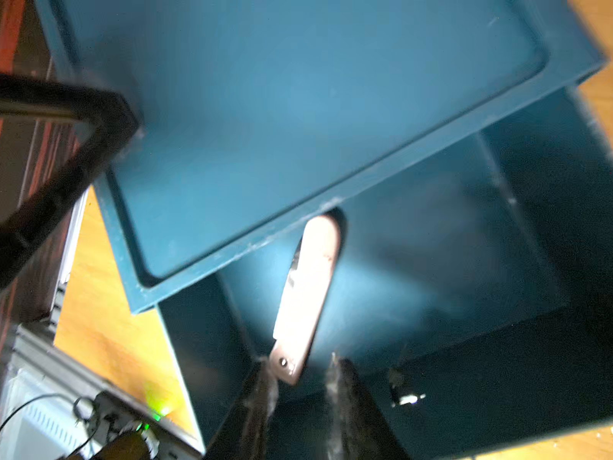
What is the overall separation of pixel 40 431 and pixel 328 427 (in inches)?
23.58

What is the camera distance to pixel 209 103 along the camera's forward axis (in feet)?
0.35

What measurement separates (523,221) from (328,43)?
12.7cm

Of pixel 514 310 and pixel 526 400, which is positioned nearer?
pixel 526 400

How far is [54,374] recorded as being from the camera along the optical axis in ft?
1.37

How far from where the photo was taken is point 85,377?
401mm

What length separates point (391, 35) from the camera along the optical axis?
90mm

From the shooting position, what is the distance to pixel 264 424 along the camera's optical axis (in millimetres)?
83

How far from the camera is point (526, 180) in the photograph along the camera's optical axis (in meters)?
0.12

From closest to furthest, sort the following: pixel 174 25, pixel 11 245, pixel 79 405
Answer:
pixel 11 245
pixel 174 25
pixel 79 405

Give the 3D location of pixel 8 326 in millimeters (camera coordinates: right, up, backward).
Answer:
(-526, -159, -428)

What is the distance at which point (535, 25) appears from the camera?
78 mm

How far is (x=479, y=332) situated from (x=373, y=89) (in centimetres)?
13.1

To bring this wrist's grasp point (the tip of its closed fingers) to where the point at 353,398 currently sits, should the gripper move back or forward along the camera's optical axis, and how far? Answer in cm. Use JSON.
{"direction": "back", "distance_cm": 2.3}

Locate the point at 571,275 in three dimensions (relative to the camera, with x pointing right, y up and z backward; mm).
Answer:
(123, -20, -126)

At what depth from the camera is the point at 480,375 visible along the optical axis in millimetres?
116

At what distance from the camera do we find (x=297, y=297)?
15.6 centimetres

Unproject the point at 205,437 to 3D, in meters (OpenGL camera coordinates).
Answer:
(-0.047, -0.090, -0.118)

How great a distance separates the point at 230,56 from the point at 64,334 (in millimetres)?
544

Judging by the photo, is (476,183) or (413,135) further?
(476,183)

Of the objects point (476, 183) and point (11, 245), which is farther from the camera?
point (476, 183)

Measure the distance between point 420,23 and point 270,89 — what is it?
55 millimetres

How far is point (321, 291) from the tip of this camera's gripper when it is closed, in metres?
0.06

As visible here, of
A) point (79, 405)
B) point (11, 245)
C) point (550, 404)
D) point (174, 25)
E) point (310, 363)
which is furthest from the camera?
point (79, 405)

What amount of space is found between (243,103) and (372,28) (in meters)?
0.05

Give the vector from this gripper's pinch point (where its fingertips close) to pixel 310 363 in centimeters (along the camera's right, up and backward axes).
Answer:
(0.6, -2.9, -6.9)

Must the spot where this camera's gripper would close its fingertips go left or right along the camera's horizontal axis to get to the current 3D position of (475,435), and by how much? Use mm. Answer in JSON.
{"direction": "right", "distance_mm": 61}
